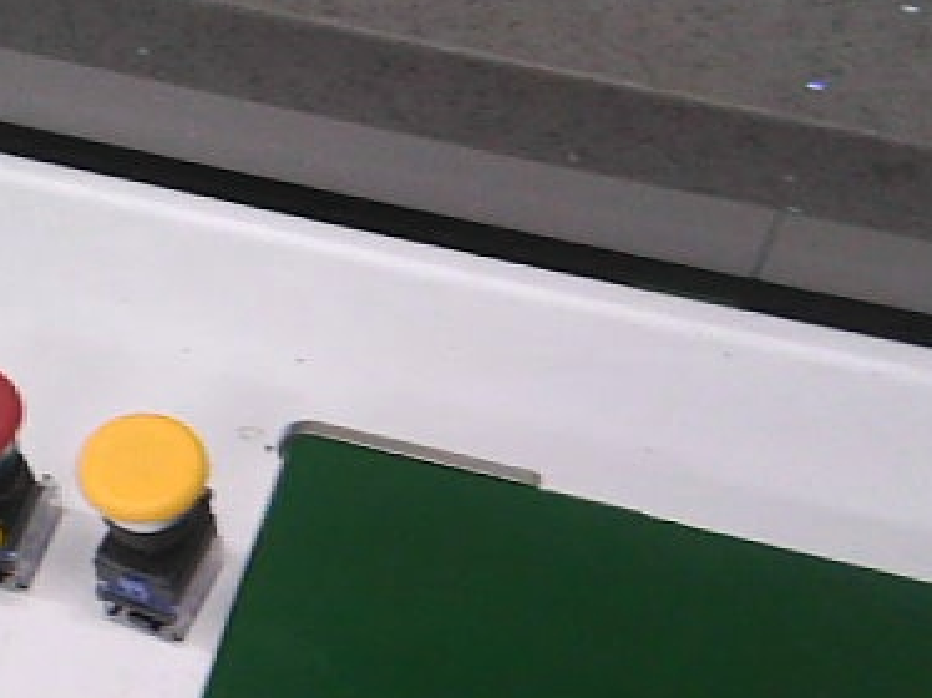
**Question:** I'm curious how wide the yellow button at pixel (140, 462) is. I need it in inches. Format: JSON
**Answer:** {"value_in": 1.5}

